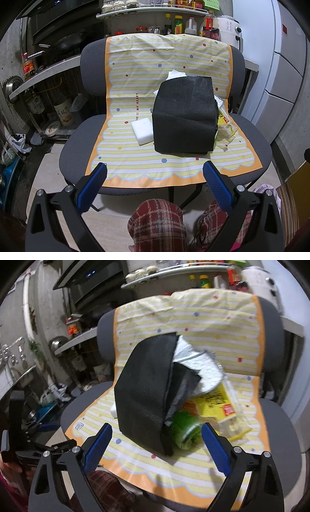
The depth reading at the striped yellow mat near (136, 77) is 45.3 centimetres.
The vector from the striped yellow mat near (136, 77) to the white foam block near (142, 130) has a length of 23.2 centimetres.
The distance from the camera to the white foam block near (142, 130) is 37.9 centimetres.
